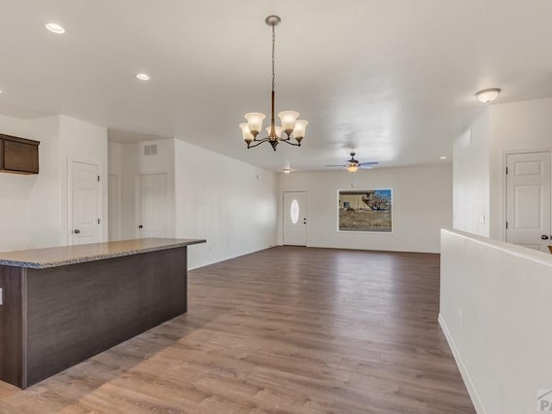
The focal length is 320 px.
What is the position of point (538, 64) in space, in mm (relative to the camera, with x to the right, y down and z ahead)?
(2536, -1376, 3237)

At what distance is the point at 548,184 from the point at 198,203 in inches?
234

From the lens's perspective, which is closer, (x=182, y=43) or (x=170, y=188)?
(x=182, y=43)

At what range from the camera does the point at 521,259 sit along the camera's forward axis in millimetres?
1477

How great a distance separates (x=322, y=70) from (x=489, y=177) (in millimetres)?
2829

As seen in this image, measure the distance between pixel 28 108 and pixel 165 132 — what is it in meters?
2.05

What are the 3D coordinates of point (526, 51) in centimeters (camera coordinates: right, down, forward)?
(222, -138, 297)

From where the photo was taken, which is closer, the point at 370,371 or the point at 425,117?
the point at 370,371

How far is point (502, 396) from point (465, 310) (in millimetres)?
992

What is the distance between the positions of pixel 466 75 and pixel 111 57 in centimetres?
355

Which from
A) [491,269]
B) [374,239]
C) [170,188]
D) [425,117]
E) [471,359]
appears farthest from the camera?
[374,239]

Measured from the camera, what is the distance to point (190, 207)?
22.5ft

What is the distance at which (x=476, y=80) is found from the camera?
3.59 meters

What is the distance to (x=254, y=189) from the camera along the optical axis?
9.99 m

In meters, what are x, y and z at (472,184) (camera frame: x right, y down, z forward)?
(3.20, -0.37, 5.41)

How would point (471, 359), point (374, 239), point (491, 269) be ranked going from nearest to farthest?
point (491, 269) < point (471, 359) < point (374, 239)

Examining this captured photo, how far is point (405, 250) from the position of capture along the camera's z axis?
10384mm

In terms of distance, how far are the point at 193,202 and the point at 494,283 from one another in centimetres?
595

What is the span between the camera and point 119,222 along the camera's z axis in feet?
22.5

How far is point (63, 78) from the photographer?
11.1ft

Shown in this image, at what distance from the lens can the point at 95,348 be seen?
2889mm

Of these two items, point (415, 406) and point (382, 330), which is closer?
point (415, 406)

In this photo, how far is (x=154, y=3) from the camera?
7.25 feet
